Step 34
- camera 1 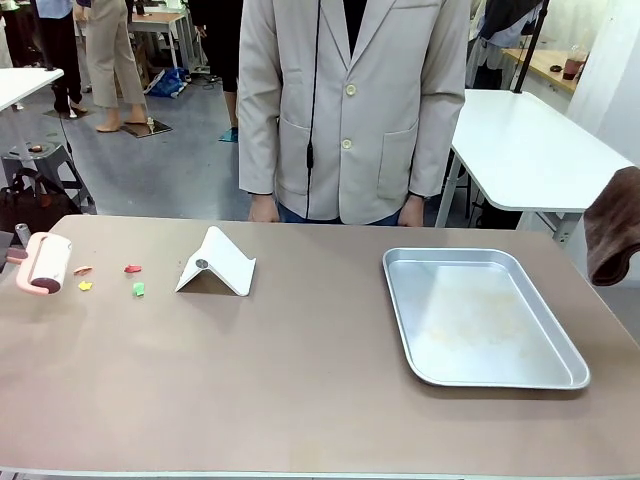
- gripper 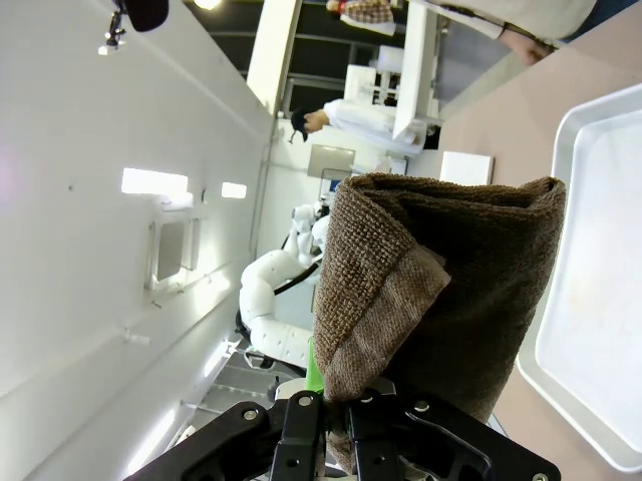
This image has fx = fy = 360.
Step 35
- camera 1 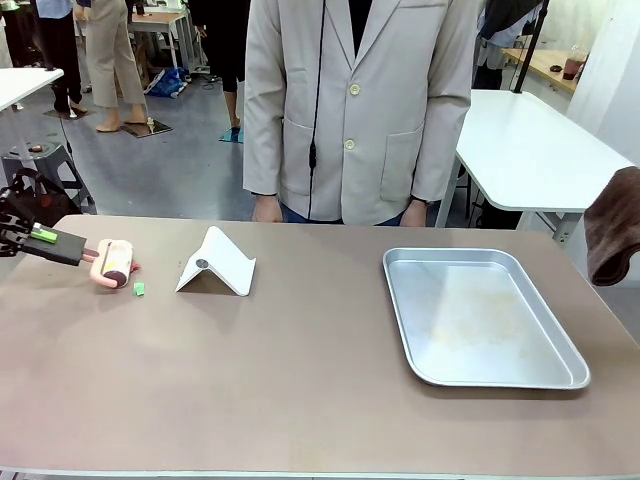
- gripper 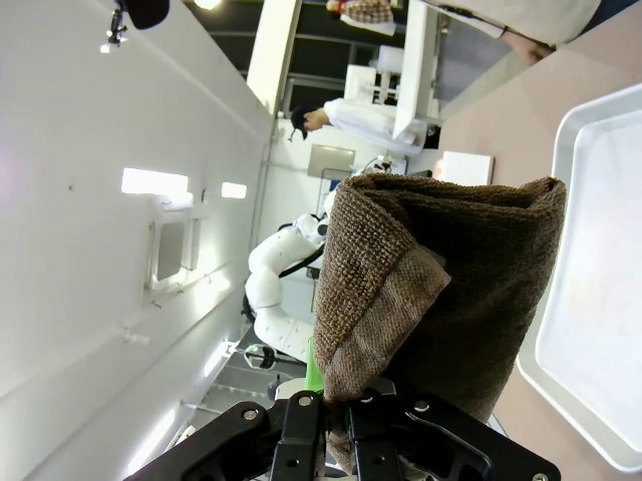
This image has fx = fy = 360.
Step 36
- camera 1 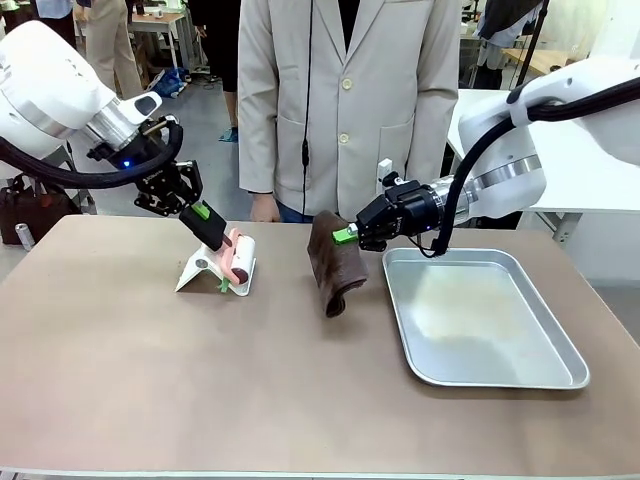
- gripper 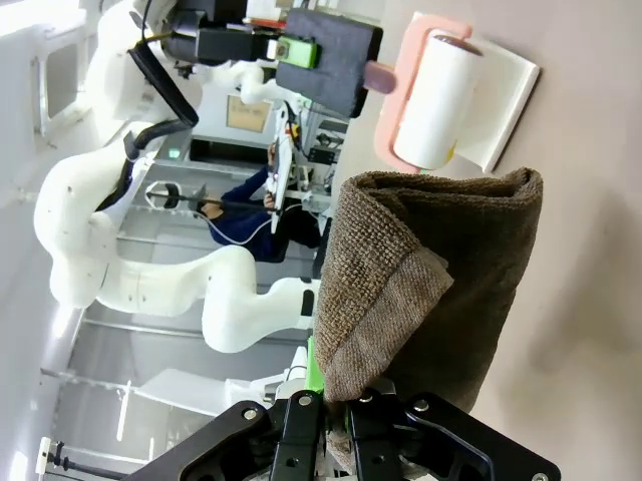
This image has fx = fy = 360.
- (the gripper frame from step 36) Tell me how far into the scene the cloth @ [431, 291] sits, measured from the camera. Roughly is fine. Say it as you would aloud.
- Ten centimetres.
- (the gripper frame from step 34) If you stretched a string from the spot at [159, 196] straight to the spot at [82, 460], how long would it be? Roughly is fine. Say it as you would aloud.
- Two hundred fifteen centimetres.
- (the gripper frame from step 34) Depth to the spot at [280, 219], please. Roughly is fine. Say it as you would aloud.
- Six hundred six centimetres.
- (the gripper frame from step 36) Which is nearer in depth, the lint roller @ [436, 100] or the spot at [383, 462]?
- The spot at [383, 462].
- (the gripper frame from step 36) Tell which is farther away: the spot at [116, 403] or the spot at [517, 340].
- The spot at [116, 403].
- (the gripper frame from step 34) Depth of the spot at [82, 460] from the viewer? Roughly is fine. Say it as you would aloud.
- One hundred eighty-three centimetres.
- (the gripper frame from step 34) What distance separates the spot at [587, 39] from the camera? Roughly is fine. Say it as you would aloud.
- Thirty-five centimetres.
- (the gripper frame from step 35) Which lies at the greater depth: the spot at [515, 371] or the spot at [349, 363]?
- The spot at [515, 371].
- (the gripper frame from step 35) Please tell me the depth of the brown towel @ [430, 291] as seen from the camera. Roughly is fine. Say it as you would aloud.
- Nine centimetres.
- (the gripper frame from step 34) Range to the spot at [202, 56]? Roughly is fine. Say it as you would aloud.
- Three hundred three centimetres.
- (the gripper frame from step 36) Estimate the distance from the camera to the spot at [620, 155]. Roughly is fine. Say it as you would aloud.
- Seventeen centimetres.
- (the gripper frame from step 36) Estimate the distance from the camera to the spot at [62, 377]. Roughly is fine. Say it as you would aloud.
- Two hundred forty-four centimetres.
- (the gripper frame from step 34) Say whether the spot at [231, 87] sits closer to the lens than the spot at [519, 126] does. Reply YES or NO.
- NO.
